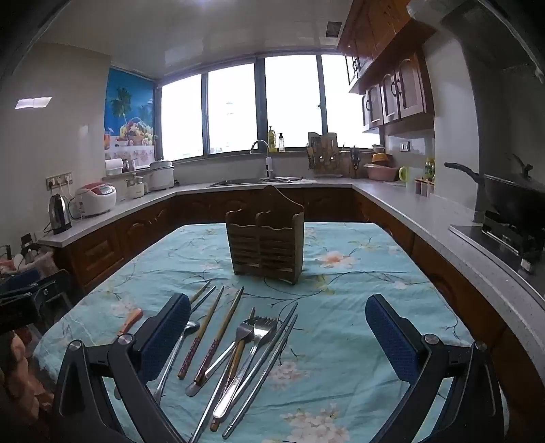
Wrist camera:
> To set a cup at the far right of the pair in the image, next to which object should it go, the pale wooden handle at <135, 314> or the thin metal utensil handle at <252, 394>?
the thin metal utensil handle
> If I nudge the thin metal utensil handle at <252, 394> away from the pale wooden handle at <135, 314>, which way does it travel in the photo, right or left?
right
> If rows were numbered upward starting from the bottom edge, which of the pale wooden handle at <135, 314> or the thin metal utensil handle at <252, 394> would be in a lower-numbered row?
the thin metal utensil handle
